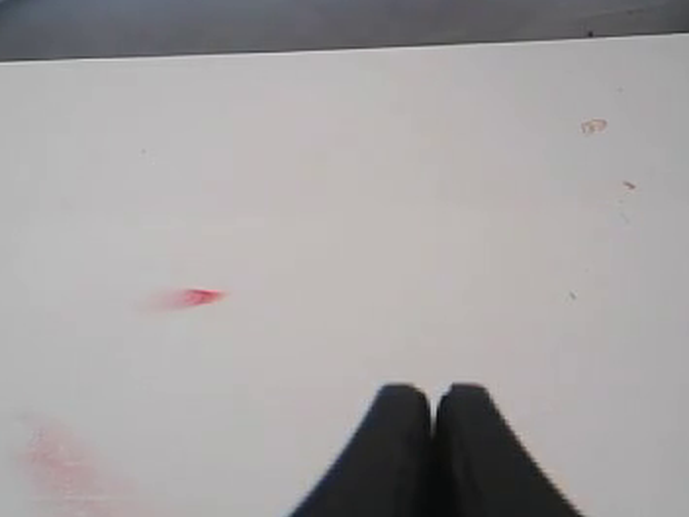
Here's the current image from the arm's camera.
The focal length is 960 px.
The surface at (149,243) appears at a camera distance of 51 centimetres.
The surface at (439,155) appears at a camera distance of 55 centimetres.
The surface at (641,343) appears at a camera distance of 40 centimetres.
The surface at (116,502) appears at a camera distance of 37 centimetres.
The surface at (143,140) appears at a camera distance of 61 centimetres.
